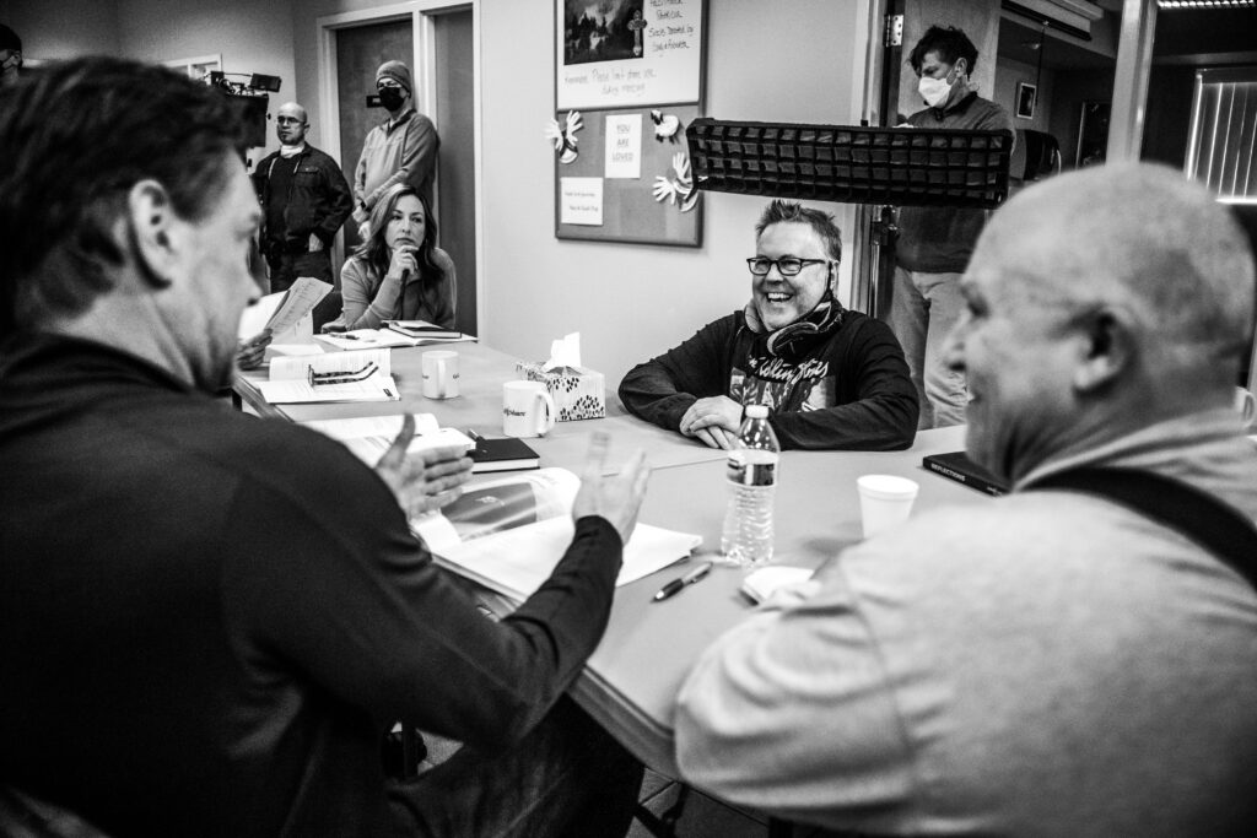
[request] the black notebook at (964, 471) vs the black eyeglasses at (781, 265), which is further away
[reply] the black eyeglasses
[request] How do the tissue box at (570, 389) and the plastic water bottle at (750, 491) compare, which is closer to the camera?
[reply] the plastic water bottle
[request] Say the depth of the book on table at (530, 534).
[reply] ~5 ft
